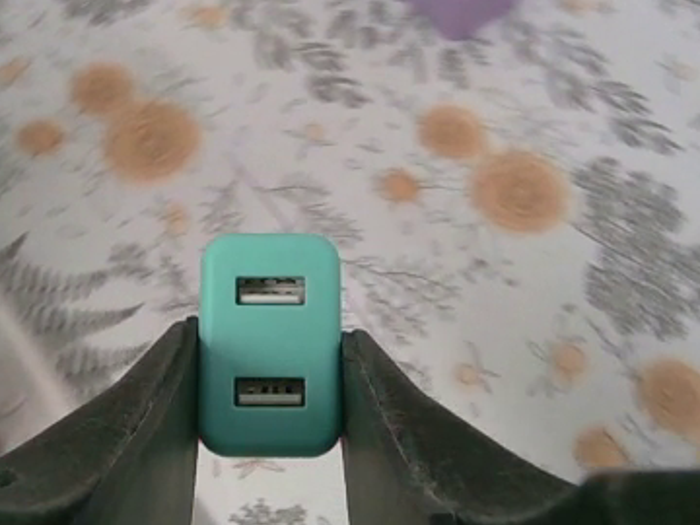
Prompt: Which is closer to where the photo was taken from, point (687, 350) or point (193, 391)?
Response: point (193, 391)

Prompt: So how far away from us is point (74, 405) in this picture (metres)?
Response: 0.284 m

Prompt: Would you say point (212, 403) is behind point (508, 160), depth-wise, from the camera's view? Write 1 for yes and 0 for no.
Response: 0

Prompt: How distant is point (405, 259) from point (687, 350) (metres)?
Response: 0.119 m

